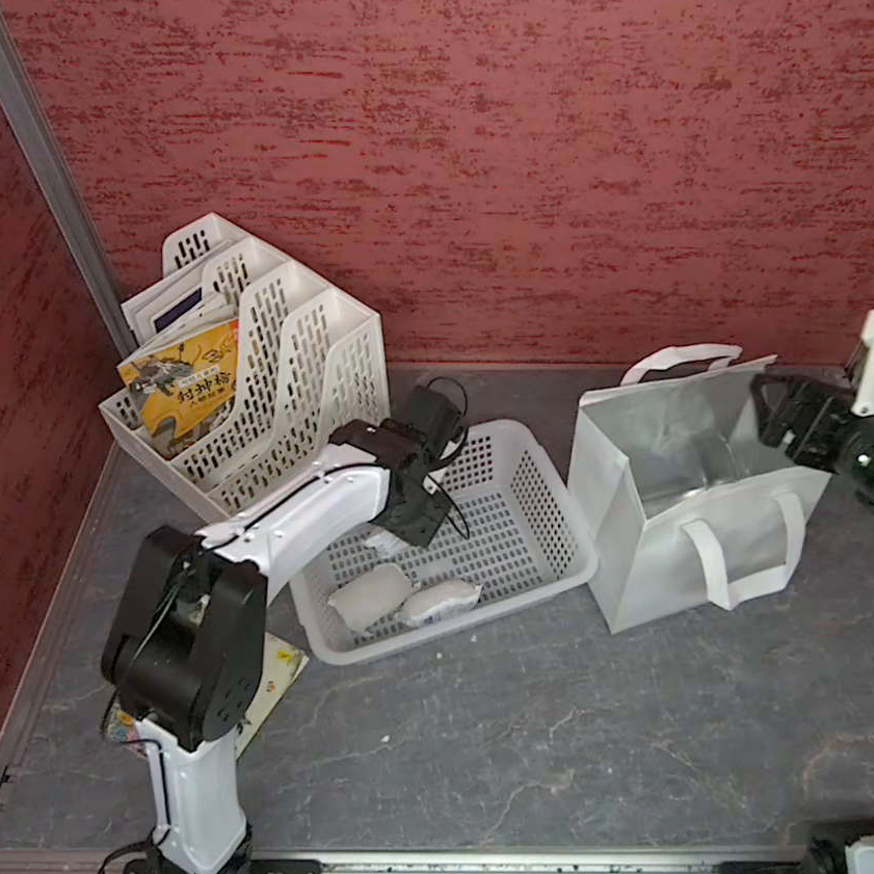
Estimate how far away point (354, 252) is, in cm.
109.4
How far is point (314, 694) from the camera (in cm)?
89.3
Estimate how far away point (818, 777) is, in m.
0.841
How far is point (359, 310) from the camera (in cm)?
93.0
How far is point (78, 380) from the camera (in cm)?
107.8
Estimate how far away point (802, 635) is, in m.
0.942
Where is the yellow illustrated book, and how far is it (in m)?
(179, 389), 0.980 m
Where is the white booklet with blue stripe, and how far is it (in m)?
(184, 310), 0.964 m
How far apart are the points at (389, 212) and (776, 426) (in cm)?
63.6
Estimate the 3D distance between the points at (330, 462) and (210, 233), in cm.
56.3
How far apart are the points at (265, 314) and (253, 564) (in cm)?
54.7
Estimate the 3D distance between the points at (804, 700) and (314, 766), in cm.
57.8
